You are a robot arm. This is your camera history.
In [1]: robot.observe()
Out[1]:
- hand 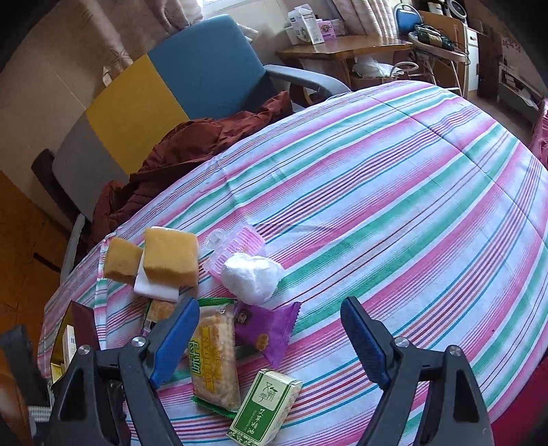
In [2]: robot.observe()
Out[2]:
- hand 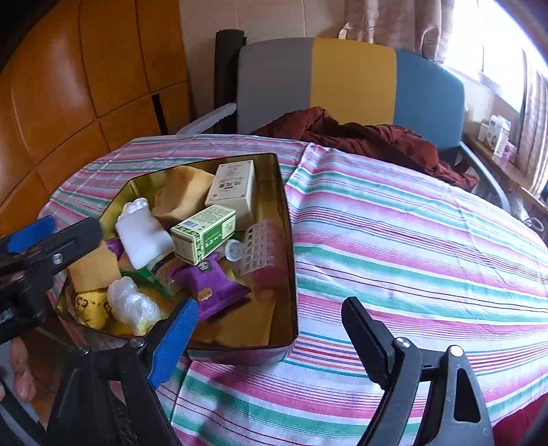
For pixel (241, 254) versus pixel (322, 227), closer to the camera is pixel (241, 254).
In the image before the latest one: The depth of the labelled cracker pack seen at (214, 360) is 5.9 inches.
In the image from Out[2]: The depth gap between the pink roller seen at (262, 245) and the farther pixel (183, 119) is 38.0 inches.
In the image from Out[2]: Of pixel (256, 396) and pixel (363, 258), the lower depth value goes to pixel (256, 396).
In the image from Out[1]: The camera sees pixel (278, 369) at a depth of 6.4 inches.
